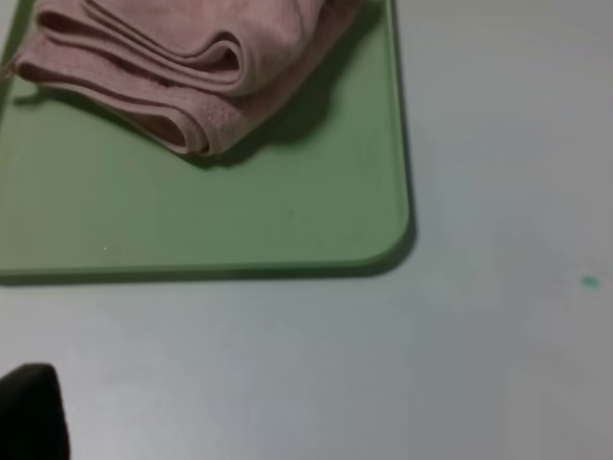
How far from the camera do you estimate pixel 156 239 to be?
0.394m

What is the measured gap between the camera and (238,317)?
368 mm

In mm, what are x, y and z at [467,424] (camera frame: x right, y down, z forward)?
(76, 91, 333)

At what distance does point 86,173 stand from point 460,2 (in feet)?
0.892

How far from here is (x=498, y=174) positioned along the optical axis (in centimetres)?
40.9

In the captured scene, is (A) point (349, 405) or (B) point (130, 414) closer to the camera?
(B) point (130, 414)

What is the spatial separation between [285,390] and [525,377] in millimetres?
116

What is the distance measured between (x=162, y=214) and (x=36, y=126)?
0.107 meters

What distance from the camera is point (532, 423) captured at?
0.332 meters

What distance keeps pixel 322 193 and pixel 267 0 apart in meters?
0.110

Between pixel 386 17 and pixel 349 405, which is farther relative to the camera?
pixel 386 17

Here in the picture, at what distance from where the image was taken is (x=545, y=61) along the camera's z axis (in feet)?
1.496

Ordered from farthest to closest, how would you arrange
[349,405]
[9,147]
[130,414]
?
[9,147] → [349,405] → [130,414]

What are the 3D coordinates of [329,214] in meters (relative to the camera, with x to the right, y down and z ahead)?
(0.013, -0.009, 0.397)

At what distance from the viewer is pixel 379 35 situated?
471 millimetres

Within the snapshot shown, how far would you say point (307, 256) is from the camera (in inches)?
15.06

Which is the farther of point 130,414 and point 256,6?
point 256,6

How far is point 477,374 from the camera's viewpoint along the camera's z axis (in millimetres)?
345

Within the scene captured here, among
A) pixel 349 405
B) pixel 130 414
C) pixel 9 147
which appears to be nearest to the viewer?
pixel 130 414

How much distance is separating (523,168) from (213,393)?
21.5cm

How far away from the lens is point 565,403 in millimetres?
336

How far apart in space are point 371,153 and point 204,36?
114mm

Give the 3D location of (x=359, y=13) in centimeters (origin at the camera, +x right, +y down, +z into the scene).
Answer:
(3.6, -14.6, 48.2)
